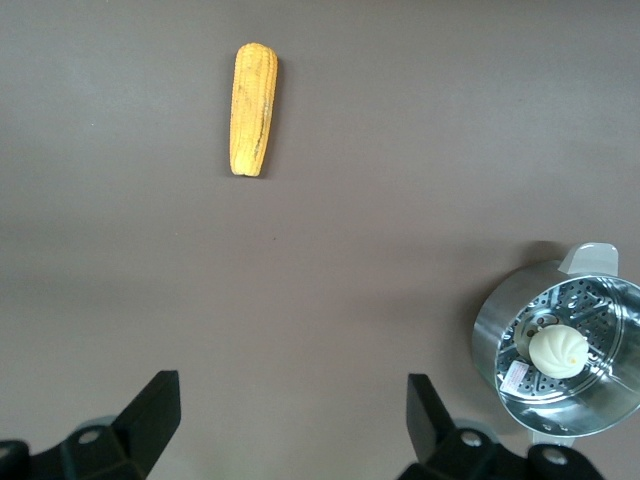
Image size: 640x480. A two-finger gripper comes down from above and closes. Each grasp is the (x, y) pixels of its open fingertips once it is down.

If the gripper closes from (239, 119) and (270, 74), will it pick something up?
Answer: No

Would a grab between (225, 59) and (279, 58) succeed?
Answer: No

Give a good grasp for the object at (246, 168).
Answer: [[225, 109], [281, 117]]

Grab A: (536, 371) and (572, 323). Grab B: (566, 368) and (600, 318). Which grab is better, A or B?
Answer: A

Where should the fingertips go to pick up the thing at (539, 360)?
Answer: [[533, 370], [575, 325]]

